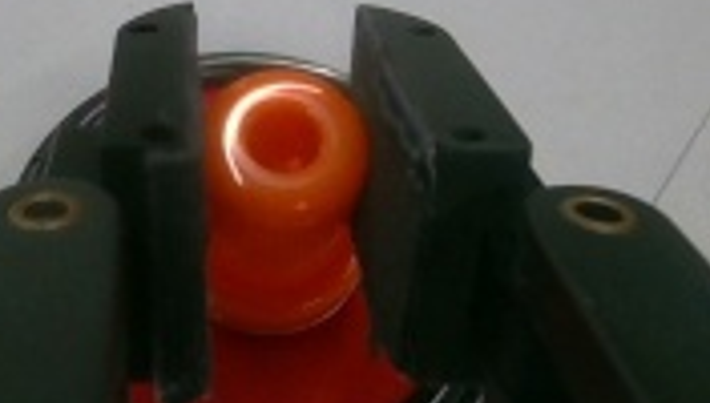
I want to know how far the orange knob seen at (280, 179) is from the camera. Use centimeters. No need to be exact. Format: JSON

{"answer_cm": 9}

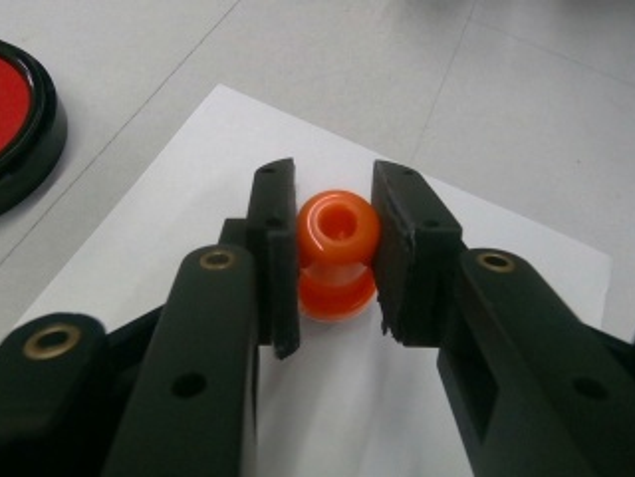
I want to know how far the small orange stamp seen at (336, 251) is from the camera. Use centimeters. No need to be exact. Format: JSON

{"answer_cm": 9}

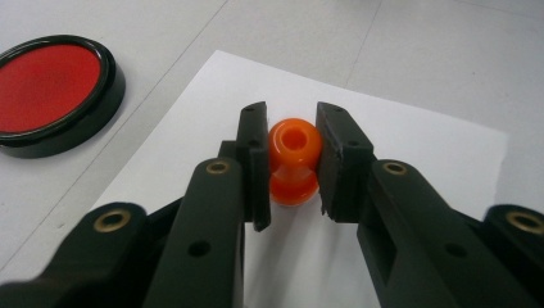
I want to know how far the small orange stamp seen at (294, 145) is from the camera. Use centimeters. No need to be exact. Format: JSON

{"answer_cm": 10}

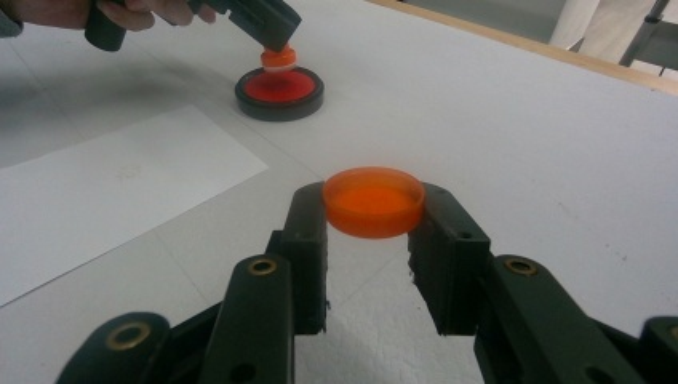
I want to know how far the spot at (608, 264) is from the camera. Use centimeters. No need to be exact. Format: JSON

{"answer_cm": 17}

